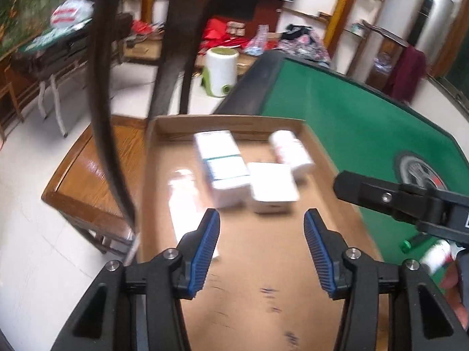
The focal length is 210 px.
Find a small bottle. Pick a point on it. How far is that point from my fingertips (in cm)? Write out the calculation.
Where the fingertips would meet: at (261, 213), depth ≈ 13.1 cm
Small bottle: at (289, 152), depth ≈ 24.4 cm
Ahead = object depth − fingertip depth = 24.4 − 13.1 = 11.3 cm
Right of the fingertips ≈ 3.4 cm
Down from the fingertips ≈ -4.3 cm
Distance = √(ahead² + right² + down²) = √(11.3² + 3.4² + (-4.3)²) = 12.6 cm
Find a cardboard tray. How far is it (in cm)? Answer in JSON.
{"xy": [261, 311], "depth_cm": 14.2}
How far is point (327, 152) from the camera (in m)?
0.325
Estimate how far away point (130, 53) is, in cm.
183.0
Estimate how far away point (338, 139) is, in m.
0.362
